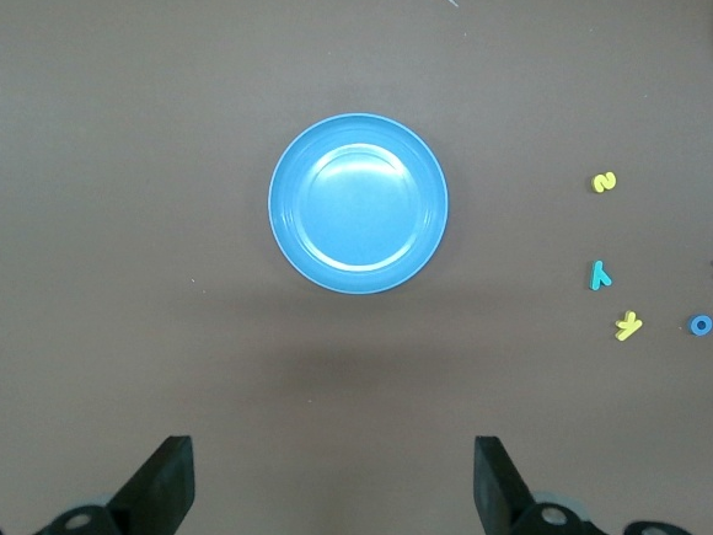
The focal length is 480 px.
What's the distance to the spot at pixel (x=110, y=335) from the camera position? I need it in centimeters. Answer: ~57.8 centimeters
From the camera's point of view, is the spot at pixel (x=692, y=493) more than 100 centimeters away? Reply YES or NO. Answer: NO
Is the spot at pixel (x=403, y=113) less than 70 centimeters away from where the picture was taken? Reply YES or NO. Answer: YES
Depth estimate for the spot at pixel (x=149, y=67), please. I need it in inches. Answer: ~20.8 inches
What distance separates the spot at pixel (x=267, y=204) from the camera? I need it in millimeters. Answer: ~549 millimeters
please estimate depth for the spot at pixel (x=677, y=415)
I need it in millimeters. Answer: ~579 millimeters
